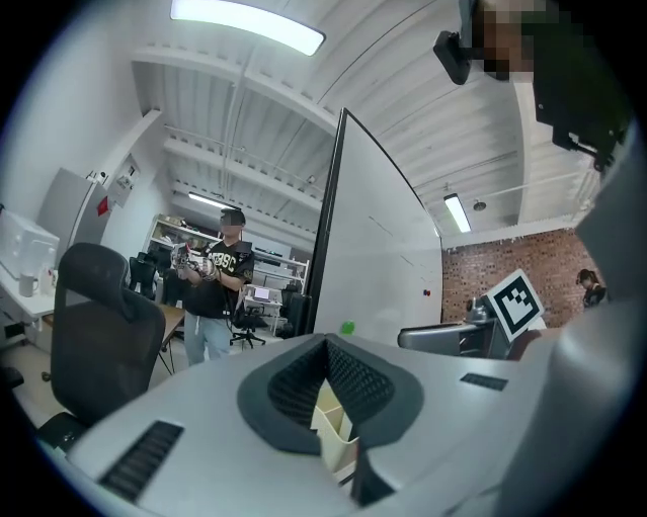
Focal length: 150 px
Query: How far is pixel (335, 320) located from pixel (269, 214) in m? Leave out the unit.
Result: 4.48
Query: How far off is pixel (305, 248) from pixel (295, 242) in m? Leave out the unit.
Result: 0.39
Query: Which one is deeper in the image, pixel (305, 248) or pixel (234, 193)?
Result: pixel (305, 248)
Query: camera to pixel (295, 242) distance pls
(in m) Leave out the unit.
Result: 4.82
Query: How far is pixel (335, 320) from where the picture was taken in m? Leave out the unit.
Result: 0.28
